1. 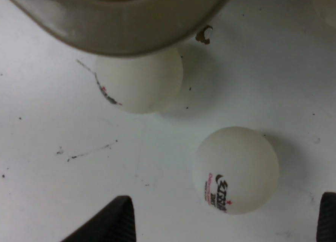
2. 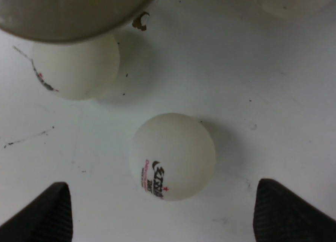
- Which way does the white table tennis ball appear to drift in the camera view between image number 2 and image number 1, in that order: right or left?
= right
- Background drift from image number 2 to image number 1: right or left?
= right
